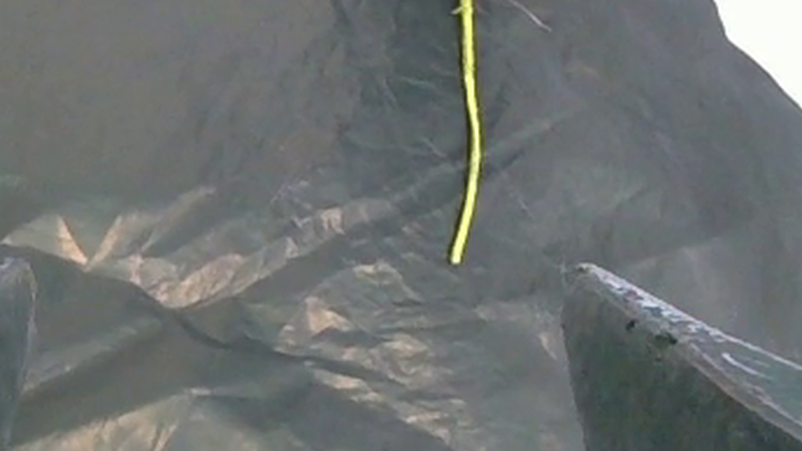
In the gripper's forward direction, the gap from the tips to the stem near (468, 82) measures 27.6 cm.
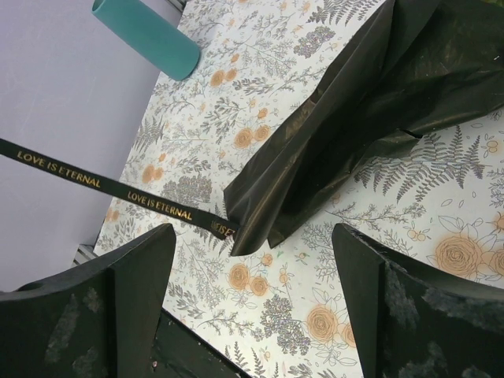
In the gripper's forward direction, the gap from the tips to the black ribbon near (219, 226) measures 13.6 cm.
